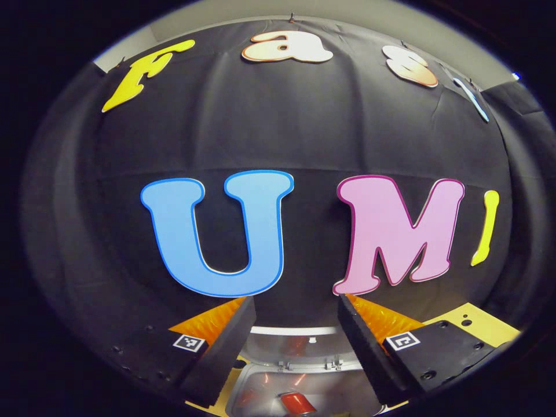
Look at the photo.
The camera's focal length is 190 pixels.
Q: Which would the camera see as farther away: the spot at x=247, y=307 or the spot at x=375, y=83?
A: the spot at x=375, y=83
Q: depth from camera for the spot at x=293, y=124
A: about 32.2 centimeters
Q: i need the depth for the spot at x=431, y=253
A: about 32.8 centimeters
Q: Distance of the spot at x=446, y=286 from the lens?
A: about 34.3 centimeters
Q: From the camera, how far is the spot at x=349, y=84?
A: about 30.7 centimeters
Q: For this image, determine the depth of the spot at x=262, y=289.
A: about 36.2 centimeters
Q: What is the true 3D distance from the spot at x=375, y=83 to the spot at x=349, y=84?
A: about 8.0 centimeters
